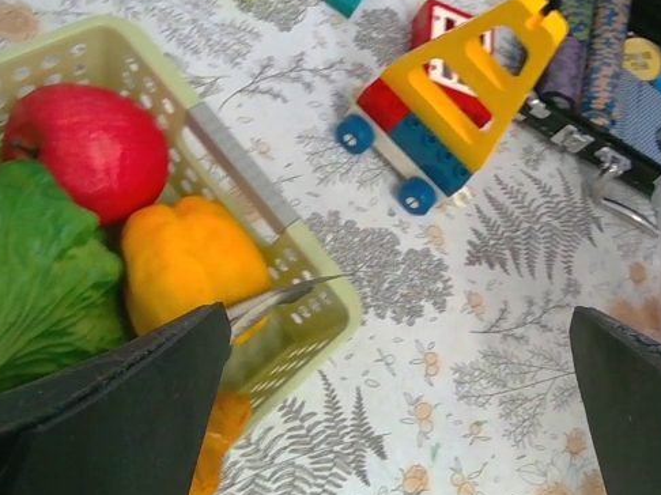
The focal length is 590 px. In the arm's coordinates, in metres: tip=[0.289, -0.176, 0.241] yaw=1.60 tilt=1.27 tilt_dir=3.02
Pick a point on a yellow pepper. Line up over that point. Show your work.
Yellow pepper: at (196, 265)
Going straight down, the gripper lands at: (228, 403)
Offset right in the picture ≈ -0.034 m
Offset up in the picture ≈ 0.057 m
Picture right, in the arm's axes = (cos(yaw), sin(yaw)) = (cos(1.60), sin(1.60)) = (-0.029, 1.000)
Picture up, in the arm's axes = (-sin(yaw), cos(yaw)) = (-1.000, -0.029)
Move = offset right × picture right + offset up × picture up = -0.034 × (-0.029, 1.000) + 0.057 × (-1.000, -0.029) = (-0.056, -0.036) m
Goal = tip + move = (0.289, -0.176) + (-0.056, -0.036) = (0.233, -0.212) m
Length of the move = √((-0.056)² + (-0.036)²) = 0.067 m
Lined up to begin with (within 0.02 m)? 0.067 ≥ 0.02, so no
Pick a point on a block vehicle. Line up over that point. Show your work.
Block vehicle: at (408, 120)
Going straight down, the gripper lands at: (228, 403)
Offset right in the picture ≈ 0.094 m
Offset up in the picture ≈ 0.191 m
Picture right, in the arm's axes = (cos(yaw), sin(yaw)) = (cos(1.60), sin(1.60)) = (-0.029, 1.000)
Picture up, in the arm's axes = (-sin(yaw), cos(yaw)) = (-1.000, -0.029)
Move = offset right × picture right + offset up × picture up = 0.094 × (-0.029, 1.000) + 0.191 × (-1.000, -0.029) = (-0.194, 0.088) m
Goal = tip + move = (0.289, -0.176) + (-0.194, 0.088) = (0.095, -0.088) m
Length of the move = √((-0.194)² + 0.088²) = 0.213 m
Lined up to begin with (within 0.02 m)? 0.213 ≥ 0.02, so no
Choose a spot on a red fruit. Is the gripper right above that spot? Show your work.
Red fruit: at (79, 127)
Going straight down, the gripper lands at: (228, 403)
Offset right in the picture ≈ -0.097 m
Offset up in the picture ≈ 0.115 m
Picture right, in the arm's axes = (cos(yaw), sin(yaw)) = (cos(1.60), sin(1.60)) = (-0.029, 1.000)
Picture up, in the arm's axes = (-sin(yaw), cos(yaw)) = (-1.000, -0.029)
Move = offset right × picture right + offset up × picture up = -0.097 × (-0.029, 1.000) + 0.115 × (-1.000, -0.029) = (-0.112, -0.100) m
Goal = tip + move = (0.289, -0.176) + (-0.112, -0.100) = (0.177, -0.276) m
Length of the move = √((-0.112)² + (-0.100)²) = 0.150 m
Lined up (within 0.02 m)? 0.150 ≥ 0.02, so no
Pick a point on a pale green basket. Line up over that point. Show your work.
Pale green basket: at (99, 52)
Going straight down, the gripper lands at: (228, 403)
Offset right in the picture ≈ -0.097 m
Offset up in the picture ≈ 0.169 m
Picture right, in the arm's axes = (cos(yaw), sin(yaw)) = (cos(1.60), sin(1.60)) = (-0.029, 1.000)
Picture up, in the arm's axes = (-sin(yaw), cos(yaw)) = (-1.000, -0.029)
Move = offset right × picture right + offset up × picture up = -0.097 × (-0.029, 1.000) + 0.169 × (-1.000, -0.029) = (-0.166, -0.102) m
Goal = tip + move = (0.289, -0.176) + (-0.166, -0.102) = (0.123, -0.278) m
Length of the move = √((-0.166)² + (-0.102)²) = 0.195 m
Lined up to begin with (within 0.02 m)? 0.195 ≥ 0.02, so no
